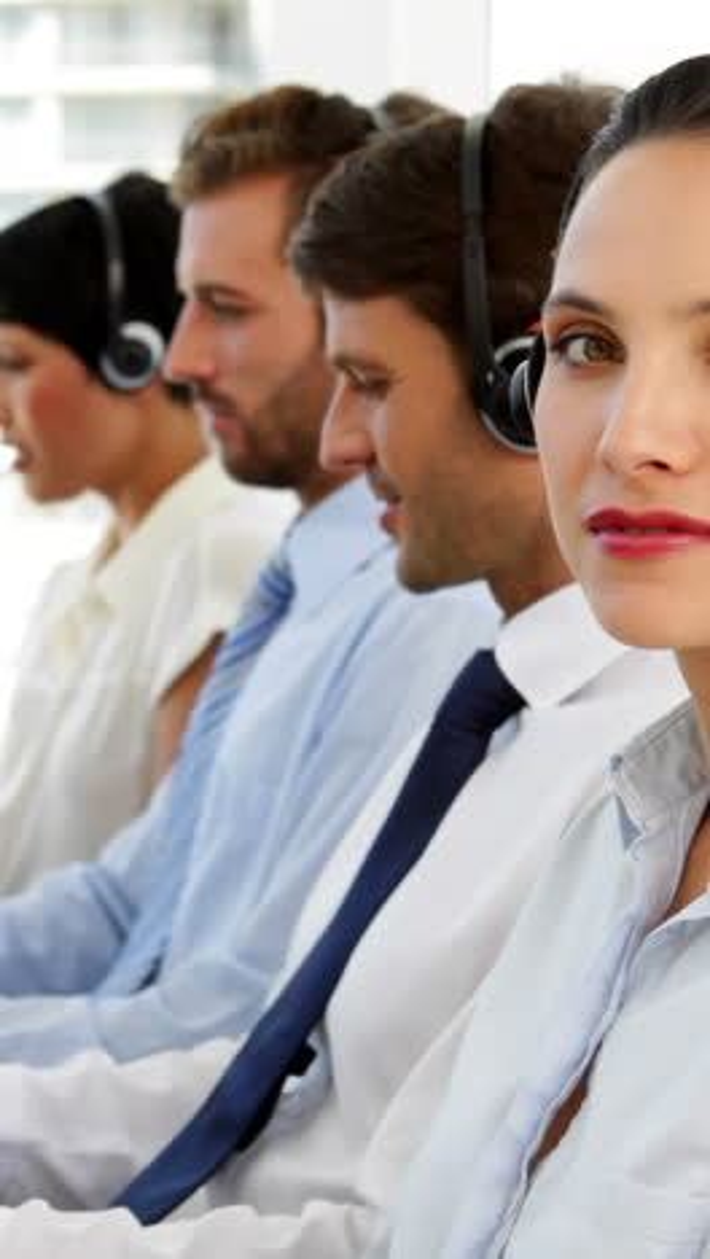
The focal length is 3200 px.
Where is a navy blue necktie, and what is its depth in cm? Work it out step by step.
Pixel: (334, 948)
Edges: (151, 1222), (501, 673)
Apparent span = √((501 - 151)² + (1222 - 673)²) = 651 px
Actual span ≈ 36.6 cm
Depth = focal length · actual span / apparent span = 3200 · 36.6 / 651 = 179.9 cm
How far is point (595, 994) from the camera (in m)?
1.490
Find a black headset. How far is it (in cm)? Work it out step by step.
Pixel: (512, 356)
Edges: (466, 122), (515, 450)
Apparent span = √((515 - 466)² + (450 - 122)²) = 332 px
Actual span ≈ 19.2 cm
Depth = focal length · actual span / apparent span = 3200 · 19.2 / 332 = 185.1 cm
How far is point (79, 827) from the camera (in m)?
2.581
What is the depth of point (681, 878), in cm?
153.4
